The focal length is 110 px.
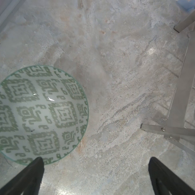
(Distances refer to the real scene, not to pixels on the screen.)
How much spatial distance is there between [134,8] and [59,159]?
1.103 feet

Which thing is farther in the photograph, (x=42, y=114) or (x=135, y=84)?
(x=135, y=84)

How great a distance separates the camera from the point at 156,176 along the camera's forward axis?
8.1 cm

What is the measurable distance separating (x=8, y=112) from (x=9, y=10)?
0.606ft

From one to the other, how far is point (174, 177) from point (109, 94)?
16.7cm

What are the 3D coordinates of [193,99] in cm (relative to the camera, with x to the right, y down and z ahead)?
(24.0, 0.4, 27.4)

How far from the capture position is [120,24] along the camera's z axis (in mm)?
254

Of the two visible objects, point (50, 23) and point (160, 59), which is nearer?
point (50, 23)

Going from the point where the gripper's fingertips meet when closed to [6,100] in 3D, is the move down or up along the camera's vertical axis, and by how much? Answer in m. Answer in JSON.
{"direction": "up", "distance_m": 0.049}

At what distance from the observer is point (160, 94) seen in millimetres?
253

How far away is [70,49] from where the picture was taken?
0.714ft

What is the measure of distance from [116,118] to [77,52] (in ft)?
0.481

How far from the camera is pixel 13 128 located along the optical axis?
15.2cm

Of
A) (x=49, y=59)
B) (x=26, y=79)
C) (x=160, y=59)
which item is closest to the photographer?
(x=26, y=79)

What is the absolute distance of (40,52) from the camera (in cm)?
20.4

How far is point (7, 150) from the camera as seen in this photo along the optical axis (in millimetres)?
129

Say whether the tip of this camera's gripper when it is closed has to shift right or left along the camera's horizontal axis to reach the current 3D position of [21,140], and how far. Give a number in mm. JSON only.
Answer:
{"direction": "left", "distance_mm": 107}

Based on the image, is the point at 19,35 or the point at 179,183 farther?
the point at 19,35

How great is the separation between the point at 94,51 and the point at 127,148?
0.644 feet

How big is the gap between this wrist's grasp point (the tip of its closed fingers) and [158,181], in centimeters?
4.8

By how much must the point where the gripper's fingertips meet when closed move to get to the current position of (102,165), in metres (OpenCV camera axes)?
(0.011, 0.066, 0.108)

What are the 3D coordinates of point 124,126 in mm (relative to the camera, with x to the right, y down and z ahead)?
(56, 56, 222)

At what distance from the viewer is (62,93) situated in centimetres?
18.7

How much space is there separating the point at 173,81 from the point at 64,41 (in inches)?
10.45

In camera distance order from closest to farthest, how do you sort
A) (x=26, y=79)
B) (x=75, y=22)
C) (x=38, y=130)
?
(x=26, y=79) < (x=38, y=130) < (x=75, y=22)

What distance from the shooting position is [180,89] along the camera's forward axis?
19.9 centimetres

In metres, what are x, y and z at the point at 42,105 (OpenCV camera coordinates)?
(-0.096, 0.013, 0.192)
